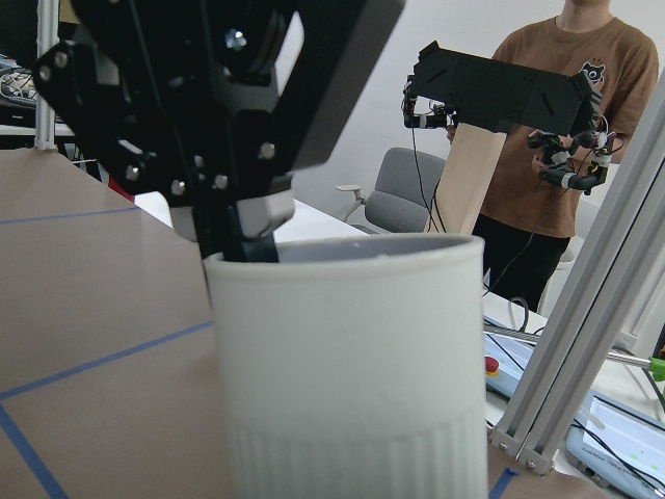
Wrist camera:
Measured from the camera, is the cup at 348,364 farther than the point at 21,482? No.
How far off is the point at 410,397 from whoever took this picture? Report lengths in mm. It's about 143 millimetres away.
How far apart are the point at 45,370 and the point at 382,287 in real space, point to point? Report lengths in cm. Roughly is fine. About 50 centimetres.
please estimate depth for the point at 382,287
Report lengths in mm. Close to 136 millimetres.
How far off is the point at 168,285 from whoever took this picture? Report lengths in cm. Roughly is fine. Close to 72 centimetres.
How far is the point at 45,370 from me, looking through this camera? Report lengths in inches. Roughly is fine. It's roughly 20 inches from the lens.
